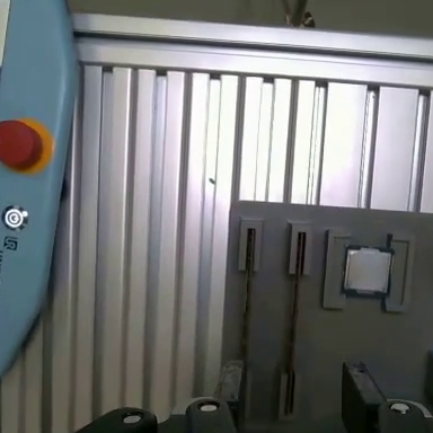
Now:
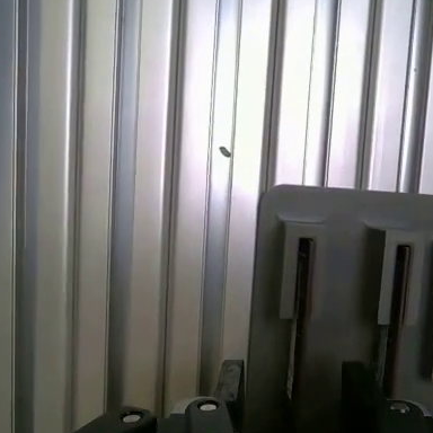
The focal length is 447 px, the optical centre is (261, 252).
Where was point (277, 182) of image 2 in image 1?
[240, 199]
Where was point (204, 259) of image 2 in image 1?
[199, 240]
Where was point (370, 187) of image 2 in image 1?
[292, 201]
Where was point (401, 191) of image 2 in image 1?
[309, 204]
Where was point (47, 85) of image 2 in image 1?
[114, 144]
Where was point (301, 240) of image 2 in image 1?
[249, 229]
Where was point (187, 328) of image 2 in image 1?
[190, 279]
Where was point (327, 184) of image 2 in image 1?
[268, 200]
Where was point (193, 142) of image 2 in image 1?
[193, 175]
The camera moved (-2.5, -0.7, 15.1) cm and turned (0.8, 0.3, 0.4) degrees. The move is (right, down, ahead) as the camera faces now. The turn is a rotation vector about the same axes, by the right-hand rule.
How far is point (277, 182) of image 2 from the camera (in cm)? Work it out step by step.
In image 1: (240, 199)
Lens distortion: small
Without the rotation = (240, 199) rotated by (-0.8, -0.3, -0.4) degrees = (237, 205)
Disparity in x = 237 - 277 = -40 px
Pixels from centre = 237 - 261 = -24 px
Depth = (focal length * move right - pixels from centre * move ahead) / disparity = (447 * (-2.5) - (-24) * 15.1) / (-40) = (-1117.5 - (-362.4)) / (-40) = -755.1 / (-40) = 18.9 cm
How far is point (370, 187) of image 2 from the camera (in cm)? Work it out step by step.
In image 1: (292, 201)
Lens distortion: small
Without the rotation = (292, 201) rotated by (-0.8, -0.3, -0.4) degrees = (289, 207)
Disparity in x = 289 - 370 = -81 px
Pixels from centre = 289 - 261 = 28 px
Depth = (focal length * move right - pixels from centre * move ahead) / disparity = (447 * (-2.5) - 28 * 15.1) / (-81) = (-1117.5 - 422.8) / (-81) = -1540.3 / (-81) = 19.0 cm
